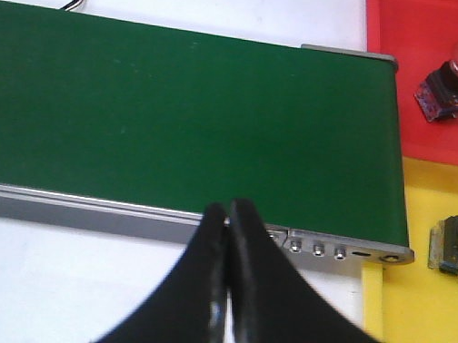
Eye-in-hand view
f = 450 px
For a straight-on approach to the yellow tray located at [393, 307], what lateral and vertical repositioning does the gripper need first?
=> right 11.6 cm, down 17.4 cm
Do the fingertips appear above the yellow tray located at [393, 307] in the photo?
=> yes
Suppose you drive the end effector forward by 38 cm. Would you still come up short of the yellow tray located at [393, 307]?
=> no
